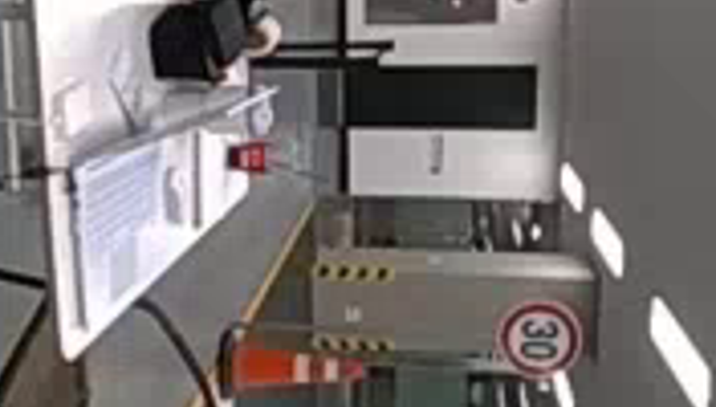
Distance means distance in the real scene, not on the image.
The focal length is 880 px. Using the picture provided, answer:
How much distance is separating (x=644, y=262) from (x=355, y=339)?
3.000 m

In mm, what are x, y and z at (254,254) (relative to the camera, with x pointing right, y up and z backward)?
(-755, -357, -6297)

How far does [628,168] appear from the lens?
278.28 inches

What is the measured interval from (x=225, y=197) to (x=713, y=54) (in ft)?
12.503

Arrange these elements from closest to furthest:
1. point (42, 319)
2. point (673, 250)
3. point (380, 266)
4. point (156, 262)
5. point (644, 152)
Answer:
point (156, 262) → point (42, 319) → point (673, 250) → point (644, 152) → point (380, 266)

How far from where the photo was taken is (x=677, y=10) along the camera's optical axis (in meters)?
5.724

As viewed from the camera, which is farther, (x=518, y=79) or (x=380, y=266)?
(x=518, y=79)

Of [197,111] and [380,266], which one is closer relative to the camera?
[197,111]

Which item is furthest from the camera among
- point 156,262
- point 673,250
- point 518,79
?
point 518,79

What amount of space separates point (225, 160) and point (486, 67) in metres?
8.013

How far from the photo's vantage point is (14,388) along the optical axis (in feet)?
5.230

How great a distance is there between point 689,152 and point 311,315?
417.2cm

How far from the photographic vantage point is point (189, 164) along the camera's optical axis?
1.730 m

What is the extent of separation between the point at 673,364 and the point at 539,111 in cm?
466.8

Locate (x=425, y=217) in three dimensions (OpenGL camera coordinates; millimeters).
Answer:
(759, -152, -10502)

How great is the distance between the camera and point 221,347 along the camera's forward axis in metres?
5.147

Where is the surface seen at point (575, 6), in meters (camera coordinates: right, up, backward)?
(2.240, 2.068, -9.274)

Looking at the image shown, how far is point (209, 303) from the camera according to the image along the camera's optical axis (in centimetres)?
503.0

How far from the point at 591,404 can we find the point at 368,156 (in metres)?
3.647

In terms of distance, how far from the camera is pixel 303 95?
8.601 meters

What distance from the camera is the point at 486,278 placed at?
329.35 inches

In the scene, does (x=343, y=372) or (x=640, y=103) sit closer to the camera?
(x=343, y=372)

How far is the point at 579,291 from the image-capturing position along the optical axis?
8302 mm
